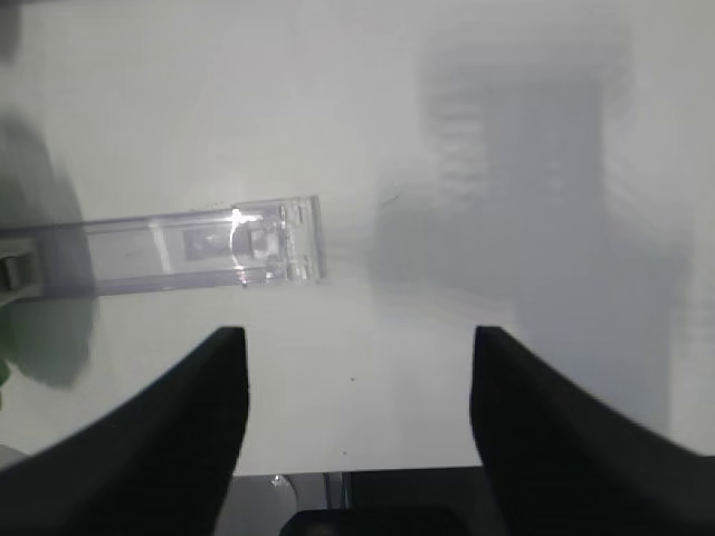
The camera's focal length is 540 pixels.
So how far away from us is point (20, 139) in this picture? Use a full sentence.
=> Point (20, 139) is at a depth of 241 millimeters.
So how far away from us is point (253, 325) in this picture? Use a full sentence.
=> Point (253, 325) is at a depth of 256 millimeters.
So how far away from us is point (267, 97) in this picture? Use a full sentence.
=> Point (267, 97) is at a depth of 234 millimeters.
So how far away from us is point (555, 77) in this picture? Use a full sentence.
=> Point (555, 77) is at a depth of 229 millimeters.
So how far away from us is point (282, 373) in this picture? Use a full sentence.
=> Point (282, 373) is at a depth of 261 millimeters.
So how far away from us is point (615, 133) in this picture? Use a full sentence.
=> Point (615, 133) is at a depth of 233 millimeters.
